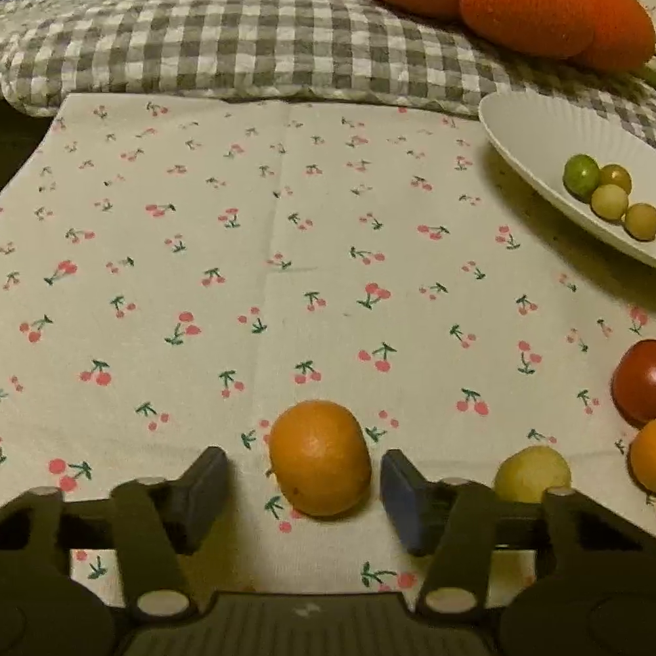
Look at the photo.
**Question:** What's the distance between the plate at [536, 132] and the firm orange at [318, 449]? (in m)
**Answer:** 0.300 metres

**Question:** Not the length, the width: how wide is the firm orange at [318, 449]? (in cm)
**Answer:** 2.8 centimetres

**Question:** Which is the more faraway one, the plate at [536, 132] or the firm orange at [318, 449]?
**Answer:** the plate

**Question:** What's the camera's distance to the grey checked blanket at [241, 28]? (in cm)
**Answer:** 33.7 centimetres

